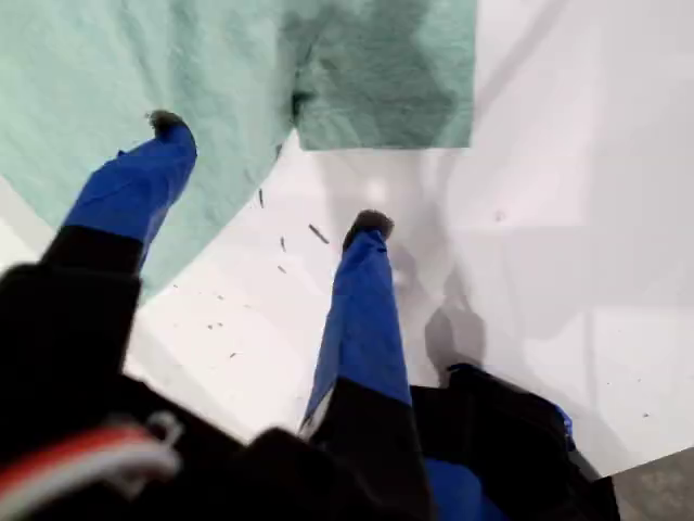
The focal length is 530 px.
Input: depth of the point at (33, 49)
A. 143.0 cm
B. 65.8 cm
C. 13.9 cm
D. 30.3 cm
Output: D.
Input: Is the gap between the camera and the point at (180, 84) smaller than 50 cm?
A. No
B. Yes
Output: B.
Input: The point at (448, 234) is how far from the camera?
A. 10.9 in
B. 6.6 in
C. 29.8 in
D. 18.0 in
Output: A.
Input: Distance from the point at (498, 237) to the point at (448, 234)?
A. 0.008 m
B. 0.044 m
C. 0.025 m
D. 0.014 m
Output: C.
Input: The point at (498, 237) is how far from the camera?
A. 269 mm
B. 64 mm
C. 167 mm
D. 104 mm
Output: A.
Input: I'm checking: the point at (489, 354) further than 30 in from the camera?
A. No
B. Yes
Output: A.
